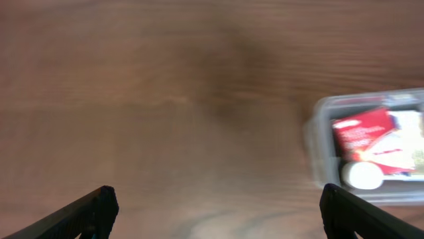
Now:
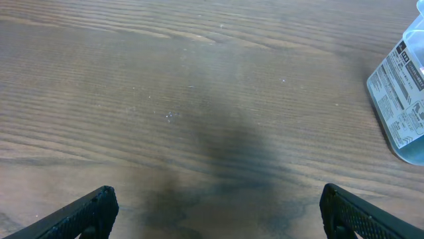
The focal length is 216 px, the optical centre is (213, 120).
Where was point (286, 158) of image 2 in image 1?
[250, 191]
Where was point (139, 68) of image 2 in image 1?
[153, 133]
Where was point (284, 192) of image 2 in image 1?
[248, 212]
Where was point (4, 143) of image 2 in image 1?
hidden
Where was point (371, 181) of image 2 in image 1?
[300, 201]
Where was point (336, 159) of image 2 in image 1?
[281, 188]
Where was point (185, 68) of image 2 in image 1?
[183, 128]
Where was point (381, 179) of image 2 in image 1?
[307, 199]
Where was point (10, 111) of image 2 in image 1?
[87, 176]
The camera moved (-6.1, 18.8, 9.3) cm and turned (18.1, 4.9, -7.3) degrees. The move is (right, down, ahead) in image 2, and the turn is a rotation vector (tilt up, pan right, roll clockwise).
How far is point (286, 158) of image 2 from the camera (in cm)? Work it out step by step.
Match in image 1: (250, 191)
Lens distortion: small
Without the rotation = (250, 191) rotated by (-18.1, -4.9, 7.3) degrees = (220, 281)
Parallax in y = 281 − 158 = 123 px
Pixels from centre = 281 − 120 = 161 px
Depth = (focal length × move down − pixels from centre × move ahead) / parallax = (216 × 18.8 − 161 × 9.3) / 123 = (4060.8 − 1497.3) / 123 = 2563.5 / 123 = 20.8 cm
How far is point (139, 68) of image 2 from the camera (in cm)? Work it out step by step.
Match in image 1: (153, 133)
Lens distortion: small
Without the rotation = (153, 133) rotated by (-18.1, -4.9, 7.3) degrees = (122, 197)
Parallax in y = 197 − 68 = 129 px
Pixels from centre = 197 − 120 = 77 px
Depth = (focal length × move down − pixels from centre × move ahead) / parallax = (216 × 18.8 − 77 × 9.3) / 129 = (4060.8 − 716.1) / 129 = 3344.7 / 129 = 25.9 cm
